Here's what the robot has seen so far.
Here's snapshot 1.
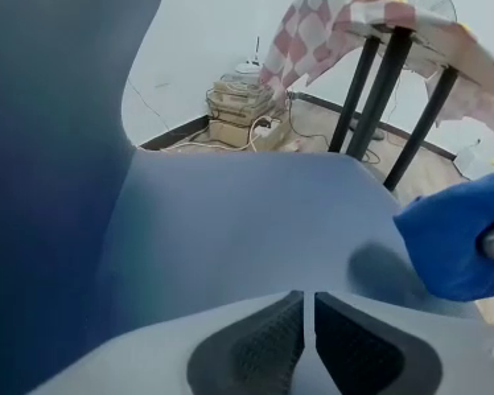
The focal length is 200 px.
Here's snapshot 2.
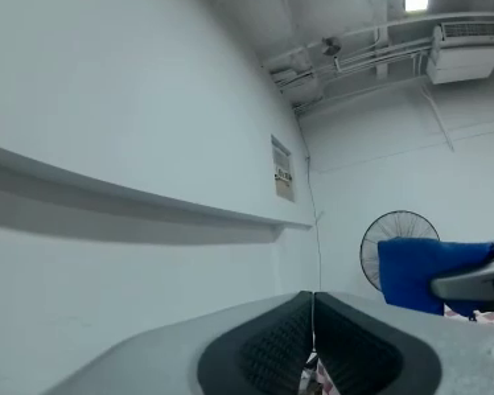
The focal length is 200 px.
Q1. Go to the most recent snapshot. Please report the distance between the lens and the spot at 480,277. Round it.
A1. 9 cm

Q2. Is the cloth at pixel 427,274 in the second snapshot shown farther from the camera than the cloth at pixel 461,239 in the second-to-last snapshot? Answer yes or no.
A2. Yes

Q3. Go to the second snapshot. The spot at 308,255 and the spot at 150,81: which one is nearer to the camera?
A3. The spot at 150,81

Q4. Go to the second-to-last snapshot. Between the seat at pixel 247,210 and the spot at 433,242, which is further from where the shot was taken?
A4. The seat at pixel 247,210

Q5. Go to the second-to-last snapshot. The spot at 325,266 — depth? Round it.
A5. 17 cm

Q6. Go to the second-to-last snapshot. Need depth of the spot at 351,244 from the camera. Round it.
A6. 19 cm

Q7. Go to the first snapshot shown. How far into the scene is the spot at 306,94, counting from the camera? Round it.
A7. 207 cm

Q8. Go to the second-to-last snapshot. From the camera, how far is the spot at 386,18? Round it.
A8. 25 cm

